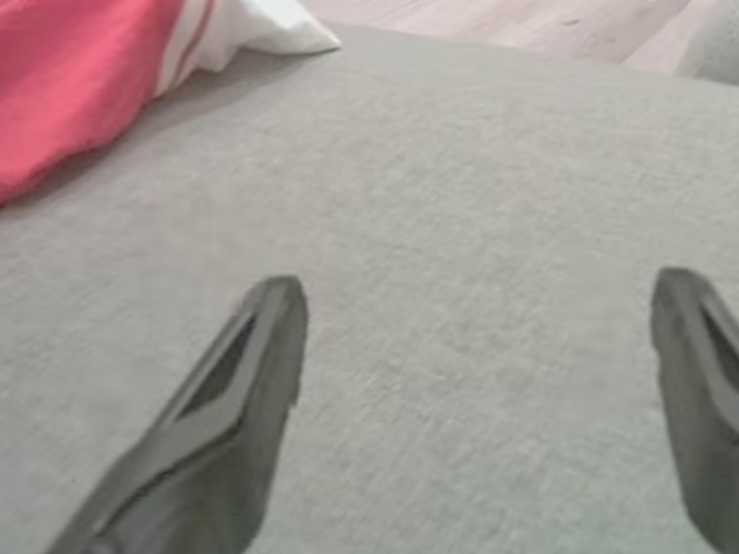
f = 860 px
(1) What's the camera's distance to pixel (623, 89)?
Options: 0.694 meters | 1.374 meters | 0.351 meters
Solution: 0.351 meters
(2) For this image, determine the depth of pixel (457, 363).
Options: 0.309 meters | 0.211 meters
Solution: 0.211 meters
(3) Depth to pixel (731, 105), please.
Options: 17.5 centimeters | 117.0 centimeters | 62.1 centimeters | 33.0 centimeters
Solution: 33.0 centimeters
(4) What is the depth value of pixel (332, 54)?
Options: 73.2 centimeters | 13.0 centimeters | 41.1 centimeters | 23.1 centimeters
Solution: 41.1 centimeters
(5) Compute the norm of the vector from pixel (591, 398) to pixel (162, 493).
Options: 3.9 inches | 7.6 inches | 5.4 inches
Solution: 5.4 inches
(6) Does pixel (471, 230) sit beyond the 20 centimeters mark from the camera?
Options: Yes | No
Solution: Yes
